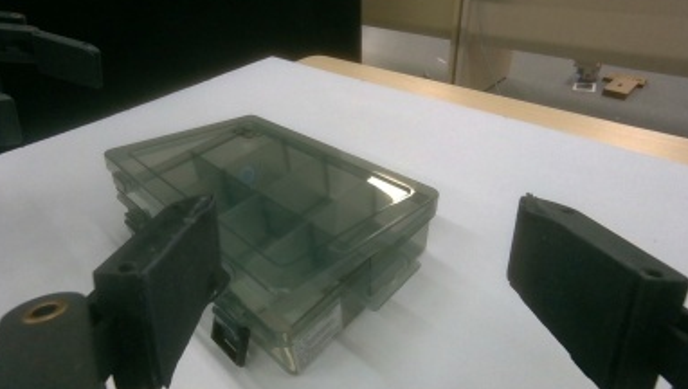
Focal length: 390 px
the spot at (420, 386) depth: 0.200m.
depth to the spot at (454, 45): 1.770m.
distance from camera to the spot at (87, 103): 0.565m.
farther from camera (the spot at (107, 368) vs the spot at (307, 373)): The spot at (307, 373).
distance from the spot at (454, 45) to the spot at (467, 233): 1.689m.
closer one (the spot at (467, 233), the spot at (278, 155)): The spot at (467, 233).
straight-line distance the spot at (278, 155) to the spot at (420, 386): 0.207m.
